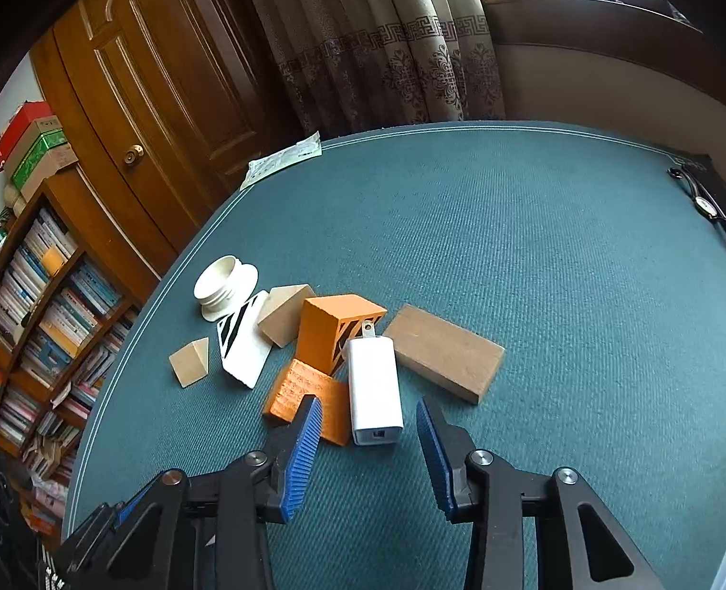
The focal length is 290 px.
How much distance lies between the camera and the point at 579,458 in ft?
0.287

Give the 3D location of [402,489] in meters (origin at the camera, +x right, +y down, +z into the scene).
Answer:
(0.017, 0.085, 0.108)

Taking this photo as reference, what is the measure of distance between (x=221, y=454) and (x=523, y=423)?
17.0 centimetres

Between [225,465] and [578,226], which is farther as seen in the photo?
[578,226]

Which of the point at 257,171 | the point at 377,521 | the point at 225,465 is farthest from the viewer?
the point at 257,171

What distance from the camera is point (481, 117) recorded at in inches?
20.55

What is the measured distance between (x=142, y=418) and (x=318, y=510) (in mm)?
190

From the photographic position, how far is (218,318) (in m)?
0.229

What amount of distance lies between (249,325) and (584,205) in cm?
26.5

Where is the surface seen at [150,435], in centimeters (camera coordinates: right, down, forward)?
(-17.6, 10.8, 17.3)

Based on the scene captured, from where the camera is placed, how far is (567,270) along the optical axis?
0.495 ft

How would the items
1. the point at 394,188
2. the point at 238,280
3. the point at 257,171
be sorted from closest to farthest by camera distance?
1. the point at 238,280
2. the point at 394,188
3. the point at 257,171

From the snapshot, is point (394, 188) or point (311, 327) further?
point (394, 188)

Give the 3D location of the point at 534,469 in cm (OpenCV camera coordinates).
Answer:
(7.4, 7.3, 9.3)

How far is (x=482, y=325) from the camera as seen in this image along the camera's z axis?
14.9cm

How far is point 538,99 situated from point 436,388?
2.007ft

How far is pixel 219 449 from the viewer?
0.487 ft

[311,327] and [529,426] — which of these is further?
[311,327]

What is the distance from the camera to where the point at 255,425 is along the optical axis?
6.04 inches

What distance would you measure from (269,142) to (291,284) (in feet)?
2.921

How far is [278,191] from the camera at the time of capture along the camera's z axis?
366 mm

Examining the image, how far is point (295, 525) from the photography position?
10.8 centimetres

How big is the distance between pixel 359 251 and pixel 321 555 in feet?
0.656
